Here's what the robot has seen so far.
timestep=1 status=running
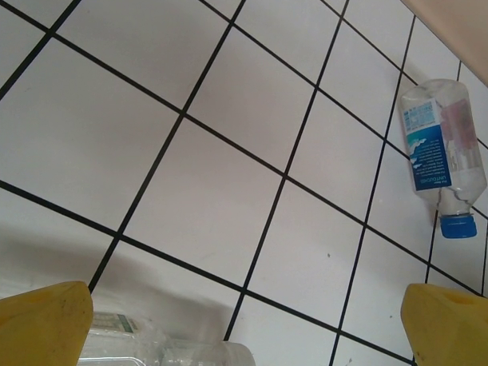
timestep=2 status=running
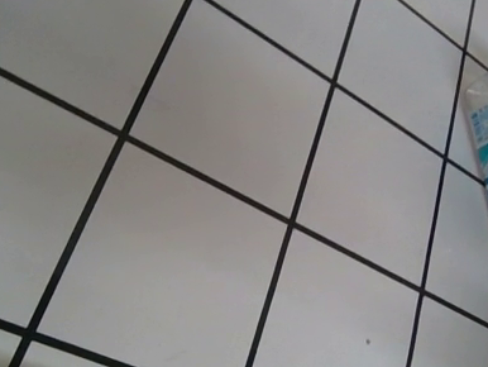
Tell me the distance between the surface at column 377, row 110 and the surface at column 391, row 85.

The distance is about 2.6 centimetres.

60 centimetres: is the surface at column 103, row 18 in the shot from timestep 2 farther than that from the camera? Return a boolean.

false

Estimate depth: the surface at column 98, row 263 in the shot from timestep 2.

Roughly 22.3 centimetres from the viewpoint.

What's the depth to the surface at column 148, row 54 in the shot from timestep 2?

That's 26.7 centimetres.

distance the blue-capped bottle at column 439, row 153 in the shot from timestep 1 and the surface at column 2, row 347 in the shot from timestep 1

Estimated: 35.5 centimetres.

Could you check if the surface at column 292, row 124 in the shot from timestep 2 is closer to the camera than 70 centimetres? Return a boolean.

true

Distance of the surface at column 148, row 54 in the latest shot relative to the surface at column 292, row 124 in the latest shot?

About 8.9 centimetres apart.

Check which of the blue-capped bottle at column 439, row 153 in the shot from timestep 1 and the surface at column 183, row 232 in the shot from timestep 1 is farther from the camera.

The blue-capped bottle at column 439, row 153 in the shot from timestep 1 is the more distant one.

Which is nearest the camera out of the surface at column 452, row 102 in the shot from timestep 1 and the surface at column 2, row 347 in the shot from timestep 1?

The surface at column 2, row 347 in the shot from timestep 1 is closer.

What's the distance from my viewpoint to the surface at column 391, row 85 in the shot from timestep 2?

Depth: 34.3 centimetres.

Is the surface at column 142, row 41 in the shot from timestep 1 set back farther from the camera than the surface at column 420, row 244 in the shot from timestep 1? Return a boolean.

false

